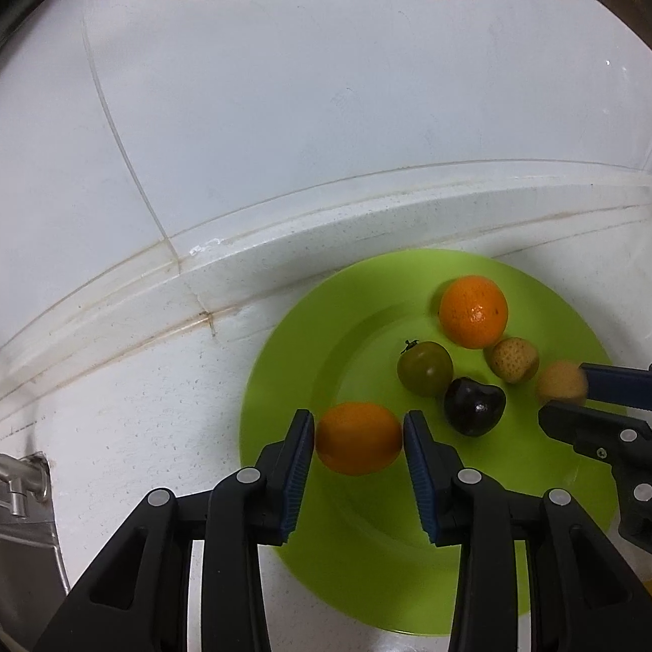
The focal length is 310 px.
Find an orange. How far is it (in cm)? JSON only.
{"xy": [357, 438], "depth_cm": 10.7}
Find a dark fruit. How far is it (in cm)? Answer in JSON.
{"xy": [475, 406], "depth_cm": 13.1}
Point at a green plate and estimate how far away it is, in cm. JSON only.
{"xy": [360, 548], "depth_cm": 11.3}
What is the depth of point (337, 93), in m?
0.120
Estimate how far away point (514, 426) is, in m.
0.147
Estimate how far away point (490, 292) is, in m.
0.149
